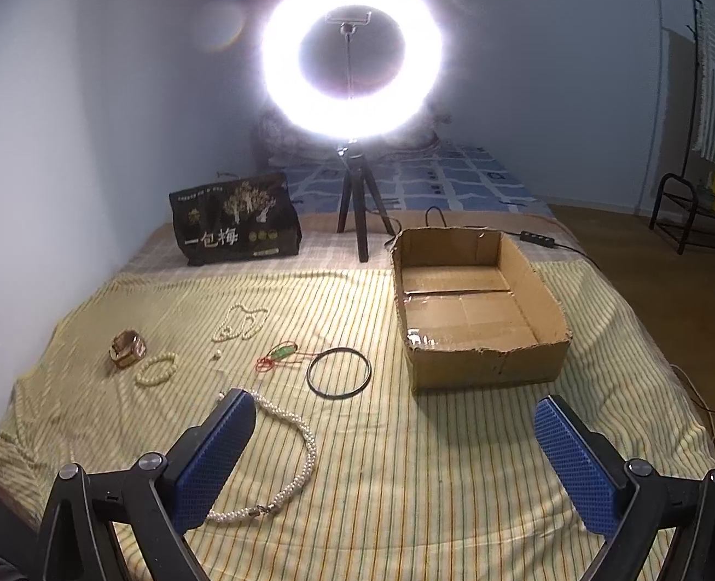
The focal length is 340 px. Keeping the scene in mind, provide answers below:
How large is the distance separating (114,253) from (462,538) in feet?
2.628

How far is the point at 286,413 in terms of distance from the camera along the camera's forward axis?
1.030ft

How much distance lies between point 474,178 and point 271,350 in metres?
0.946

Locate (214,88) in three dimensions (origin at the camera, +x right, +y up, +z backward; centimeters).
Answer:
(-50.4, 67.8, -92.3)

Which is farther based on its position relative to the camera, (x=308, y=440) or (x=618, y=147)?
(x=618, y=147)

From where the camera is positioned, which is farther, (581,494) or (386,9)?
(386,9)

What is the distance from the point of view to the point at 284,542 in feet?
0.681

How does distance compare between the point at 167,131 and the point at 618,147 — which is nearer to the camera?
the point at 167,131

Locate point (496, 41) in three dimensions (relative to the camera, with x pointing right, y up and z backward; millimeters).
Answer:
(675, 1299, -1274)

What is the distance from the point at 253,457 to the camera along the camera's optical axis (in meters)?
0.276

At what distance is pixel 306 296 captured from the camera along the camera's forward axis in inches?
19.04

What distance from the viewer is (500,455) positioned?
252 mm

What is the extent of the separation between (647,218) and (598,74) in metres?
1.002

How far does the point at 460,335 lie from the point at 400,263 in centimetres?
16.1

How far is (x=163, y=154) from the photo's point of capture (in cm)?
74.4

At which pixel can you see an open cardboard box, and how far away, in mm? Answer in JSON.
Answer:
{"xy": [477, 308], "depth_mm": 423}

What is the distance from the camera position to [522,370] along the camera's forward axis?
0.960ft

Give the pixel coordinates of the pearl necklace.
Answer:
[291,466]

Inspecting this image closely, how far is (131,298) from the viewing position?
1.690 ft
